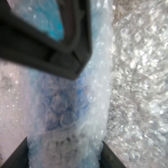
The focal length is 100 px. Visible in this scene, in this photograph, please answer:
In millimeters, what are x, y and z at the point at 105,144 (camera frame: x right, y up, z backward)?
(16, -46, -86)

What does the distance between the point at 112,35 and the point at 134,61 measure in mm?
30

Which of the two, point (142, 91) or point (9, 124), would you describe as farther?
point (9, 124)

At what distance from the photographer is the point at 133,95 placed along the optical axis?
4.34 inches

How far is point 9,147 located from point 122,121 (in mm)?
178

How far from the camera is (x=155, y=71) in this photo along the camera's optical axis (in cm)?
10.4

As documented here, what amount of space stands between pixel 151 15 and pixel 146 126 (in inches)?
3.69

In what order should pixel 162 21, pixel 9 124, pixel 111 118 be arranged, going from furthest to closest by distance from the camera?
pixel 9 124
pixel 111 118
pixel 162 21

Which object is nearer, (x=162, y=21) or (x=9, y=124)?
(x=162, y=21)

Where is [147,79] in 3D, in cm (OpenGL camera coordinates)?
(5.6, 0.3, -10.6)

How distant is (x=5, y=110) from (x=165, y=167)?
0.671ft

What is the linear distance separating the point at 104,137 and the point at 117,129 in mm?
17

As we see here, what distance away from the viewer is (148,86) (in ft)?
0.35

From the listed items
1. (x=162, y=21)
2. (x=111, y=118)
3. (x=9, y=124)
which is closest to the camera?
(x=162, y=21)

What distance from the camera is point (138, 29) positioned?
9.9 centimetres

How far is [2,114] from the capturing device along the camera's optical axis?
0.14 m

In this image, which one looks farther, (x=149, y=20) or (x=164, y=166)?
(x=164, y=166)

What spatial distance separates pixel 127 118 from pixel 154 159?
4.8 centimetres

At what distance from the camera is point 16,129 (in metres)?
0.14

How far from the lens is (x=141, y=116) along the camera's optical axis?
11.3cm

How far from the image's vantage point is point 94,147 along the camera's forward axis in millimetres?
70

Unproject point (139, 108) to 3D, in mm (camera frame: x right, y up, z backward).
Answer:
(52, -22, -112)

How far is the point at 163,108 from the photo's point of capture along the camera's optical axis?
110 millimetres
